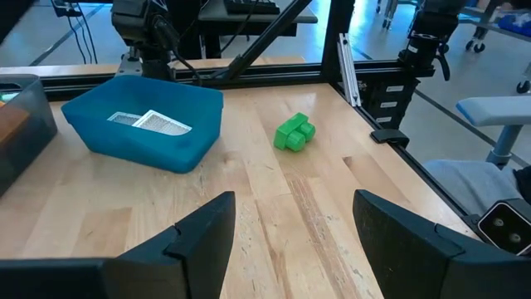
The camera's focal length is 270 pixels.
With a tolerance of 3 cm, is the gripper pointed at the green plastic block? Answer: No.
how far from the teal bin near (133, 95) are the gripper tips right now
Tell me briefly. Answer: Looks like 41.5 cm.
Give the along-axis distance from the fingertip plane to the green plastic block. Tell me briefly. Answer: 28.2 cm ahead.
